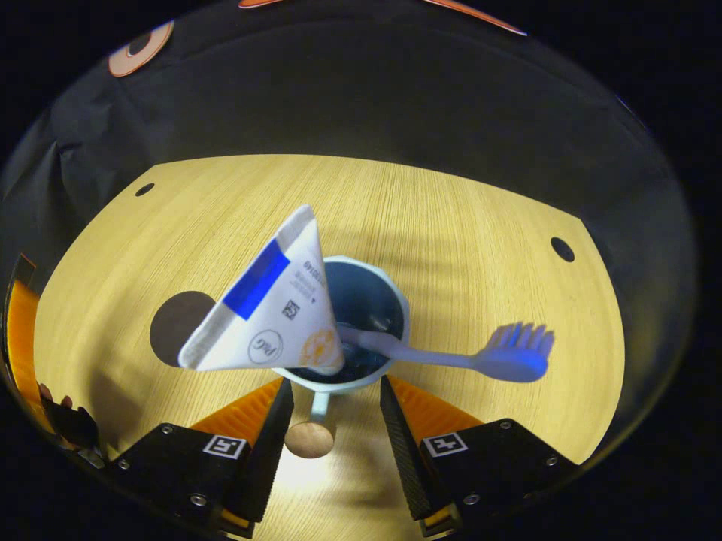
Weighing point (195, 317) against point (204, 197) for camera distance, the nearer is point (195, 317).
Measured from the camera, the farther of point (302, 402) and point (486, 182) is point (486, 182).
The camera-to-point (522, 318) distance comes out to 213 millimetres.
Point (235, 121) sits 346 millimetres from the camera.
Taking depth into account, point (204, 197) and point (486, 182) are 499 millimetres apart.
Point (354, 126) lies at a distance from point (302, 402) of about 441 millimetres.
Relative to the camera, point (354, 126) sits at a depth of 345 millimetres.
